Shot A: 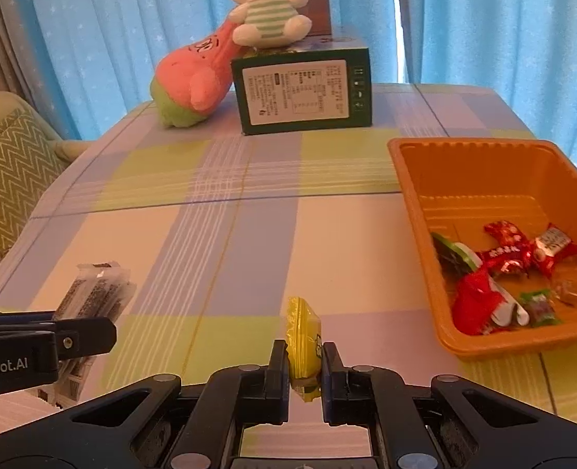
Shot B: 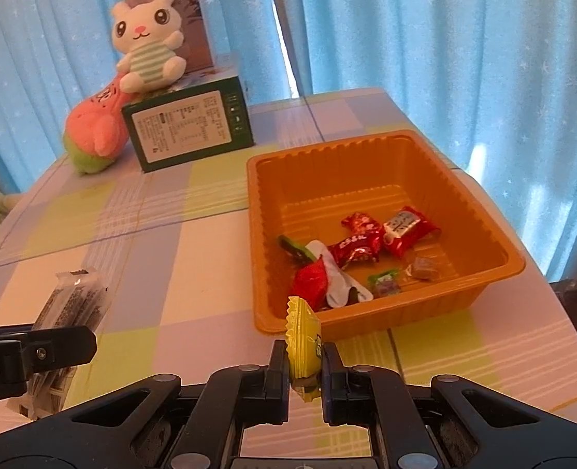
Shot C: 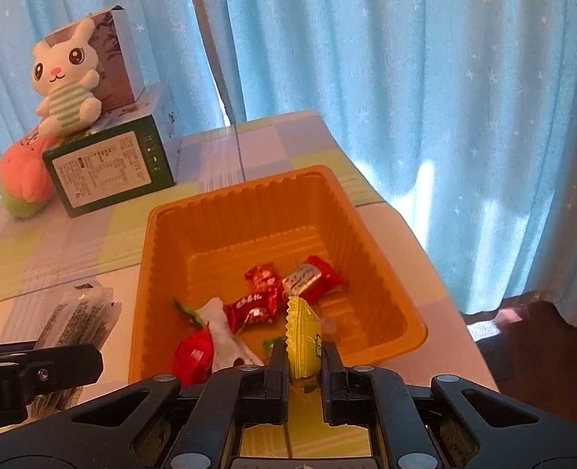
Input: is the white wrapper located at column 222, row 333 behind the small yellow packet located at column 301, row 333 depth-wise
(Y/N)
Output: Y
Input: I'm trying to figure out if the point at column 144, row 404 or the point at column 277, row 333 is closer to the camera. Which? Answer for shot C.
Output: the point at column 144, row 404
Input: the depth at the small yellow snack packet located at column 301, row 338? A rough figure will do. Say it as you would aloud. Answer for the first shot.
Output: twelve centimetres
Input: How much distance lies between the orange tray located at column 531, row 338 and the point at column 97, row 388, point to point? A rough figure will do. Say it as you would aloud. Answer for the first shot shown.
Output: thirty-three centimetres
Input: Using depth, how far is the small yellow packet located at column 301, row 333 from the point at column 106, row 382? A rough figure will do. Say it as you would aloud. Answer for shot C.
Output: thirty centimetres
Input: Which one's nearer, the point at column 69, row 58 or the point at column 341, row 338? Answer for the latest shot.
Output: the point at column 341, row 338
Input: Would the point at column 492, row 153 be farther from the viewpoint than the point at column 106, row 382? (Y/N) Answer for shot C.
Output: Y
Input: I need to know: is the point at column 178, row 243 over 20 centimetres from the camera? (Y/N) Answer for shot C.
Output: Y
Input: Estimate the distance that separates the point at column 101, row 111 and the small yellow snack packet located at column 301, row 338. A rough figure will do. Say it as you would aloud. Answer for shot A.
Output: one hundred thirty-nine centimetres
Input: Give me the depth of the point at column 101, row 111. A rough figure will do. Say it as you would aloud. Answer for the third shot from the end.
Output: one hundred twenty-four centimetres
